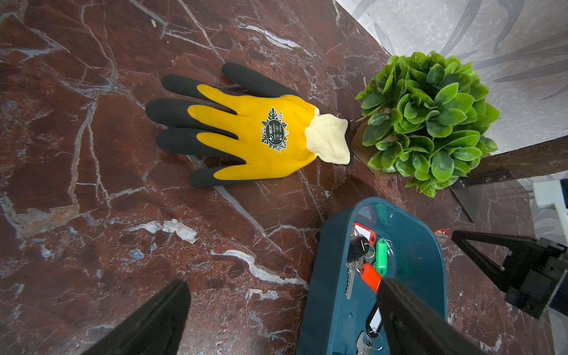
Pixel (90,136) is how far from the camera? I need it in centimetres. about 17.3 centimetres
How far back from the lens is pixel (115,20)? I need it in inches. about 8.0 inches
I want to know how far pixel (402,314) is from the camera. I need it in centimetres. about 7.6 centimetres
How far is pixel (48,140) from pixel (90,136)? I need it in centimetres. about 2.6 centimetres
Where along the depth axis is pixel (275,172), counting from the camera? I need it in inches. about 9.0 inches
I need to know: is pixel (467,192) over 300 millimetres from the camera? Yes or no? yes
